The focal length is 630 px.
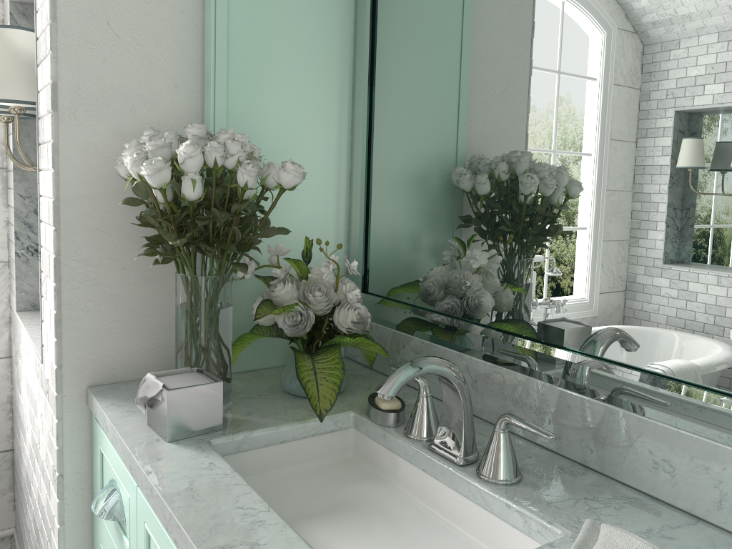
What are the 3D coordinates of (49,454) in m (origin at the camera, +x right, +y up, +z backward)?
(-0.83, -0.54, -1.66)

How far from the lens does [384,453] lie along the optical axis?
1361 millimetres

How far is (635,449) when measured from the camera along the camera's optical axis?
3.63 feet

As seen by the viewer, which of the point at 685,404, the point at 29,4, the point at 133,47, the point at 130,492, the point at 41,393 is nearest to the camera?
the point at 685,404

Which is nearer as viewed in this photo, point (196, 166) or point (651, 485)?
point (651, 485)

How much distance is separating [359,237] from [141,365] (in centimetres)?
68

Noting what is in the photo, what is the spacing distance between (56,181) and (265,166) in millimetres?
485

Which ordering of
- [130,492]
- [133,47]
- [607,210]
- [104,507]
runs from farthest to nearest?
[133,47] → [104,507] → [130,492] → [607,210]

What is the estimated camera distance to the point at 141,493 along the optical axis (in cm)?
117

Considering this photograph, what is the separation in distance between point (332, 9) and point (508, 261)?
2.95 ft

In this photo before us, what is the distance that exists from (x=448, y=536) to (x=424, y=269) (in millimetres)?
653

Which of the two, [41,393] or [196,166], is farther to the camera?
[41,393]

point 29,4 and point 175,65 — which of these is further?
point 29,4

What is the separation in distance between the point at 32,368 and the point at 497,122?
1.57 metres

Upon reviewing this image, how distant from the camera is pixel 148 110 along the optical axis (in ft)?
5.18

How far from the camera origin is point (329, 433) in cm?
143

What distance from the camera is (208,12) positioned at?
160 cm

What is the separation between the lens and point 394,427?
137 cm

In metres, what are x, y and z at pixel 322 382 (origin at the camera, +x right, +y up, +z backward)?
(-0.10, -0.30, -1.40)

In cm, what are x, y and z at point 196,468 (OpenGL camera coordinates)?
(-30, -40, -114)

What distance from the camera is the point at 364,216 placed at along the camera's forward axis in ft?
5.92

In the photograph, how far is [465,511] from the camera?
1.15 metres

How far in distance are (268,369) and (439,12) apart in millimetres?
1036
